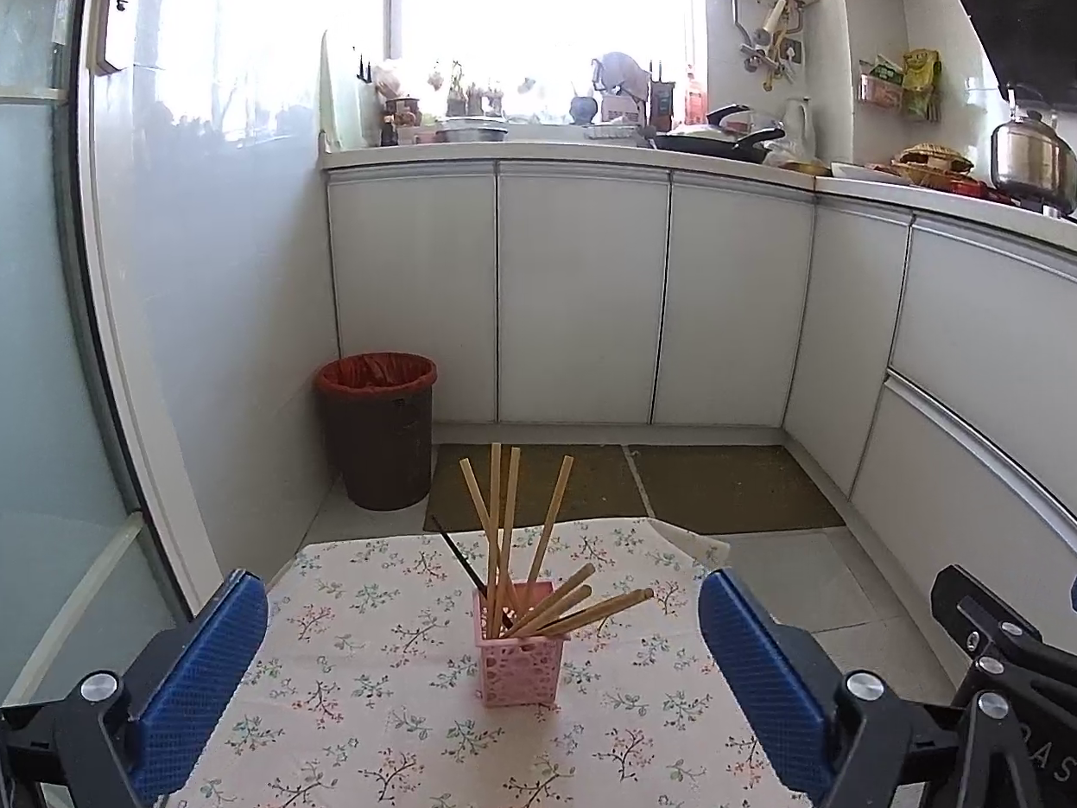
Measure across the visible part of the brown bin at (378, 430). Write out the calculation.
Real size ~ 37.2 cm
Edges: (375, 353), (375, 511)
Apparent size = 511 - 353 = 158 px
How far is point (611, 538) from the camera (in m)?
0.652
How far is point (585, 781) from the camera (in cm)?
37.1
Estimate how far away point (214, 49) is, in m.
0.571
